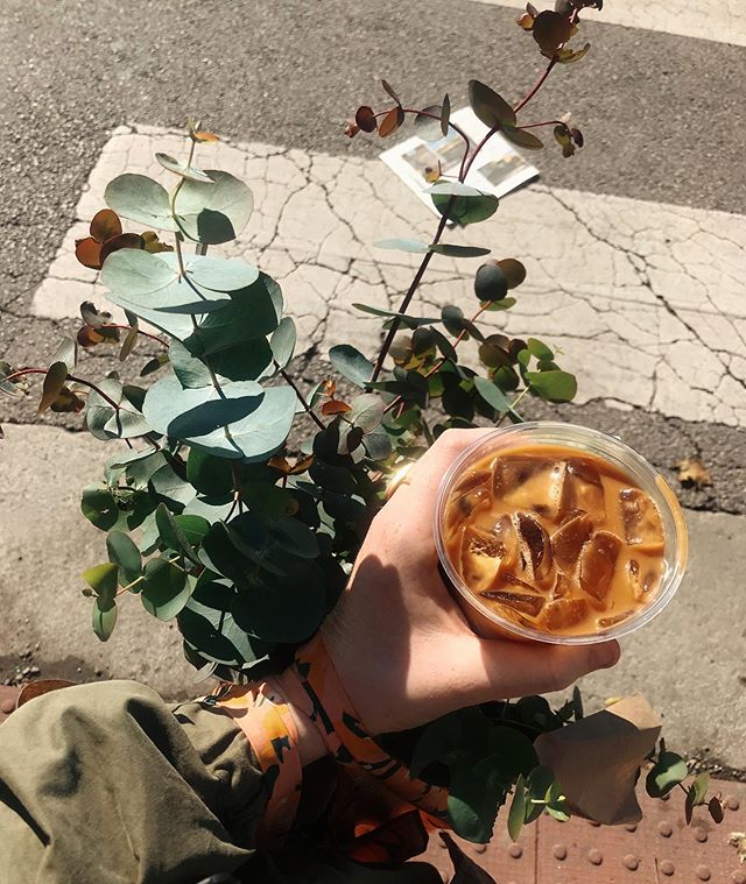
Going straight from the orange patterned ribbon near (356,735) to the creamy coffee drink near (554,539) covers 4.9 inches.
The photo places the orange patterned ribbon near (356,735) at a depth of 20.8 inches.
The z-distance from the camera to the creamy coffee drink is 19.2 inches.
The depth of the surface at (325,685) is 21.0 inches.
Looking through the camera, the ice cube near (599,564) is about 19.2 inches away.
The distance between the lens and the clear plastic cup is 21.0 inches.
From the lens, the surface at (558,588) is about 19.2 inches away.
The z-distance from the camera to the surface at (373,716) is 20.4 inches.
